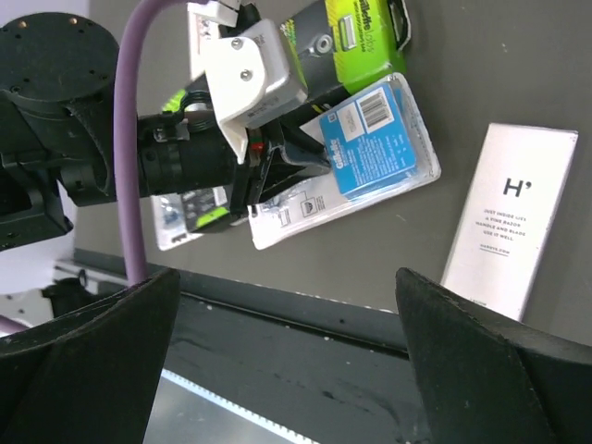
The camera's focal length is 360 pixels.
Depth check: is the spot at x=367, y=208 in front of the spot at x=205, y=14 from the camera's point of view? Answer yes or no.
No
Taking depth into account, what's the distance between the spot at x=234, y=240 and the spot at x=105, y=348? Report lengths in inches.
15.5
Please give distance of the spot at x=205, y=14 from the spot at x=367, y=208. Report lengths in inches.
9.4
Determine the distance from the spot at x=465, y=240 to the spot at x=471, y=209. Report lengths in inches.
1.0
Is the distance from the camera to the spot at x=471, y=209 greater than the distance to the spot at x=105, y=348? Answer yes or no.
Yes
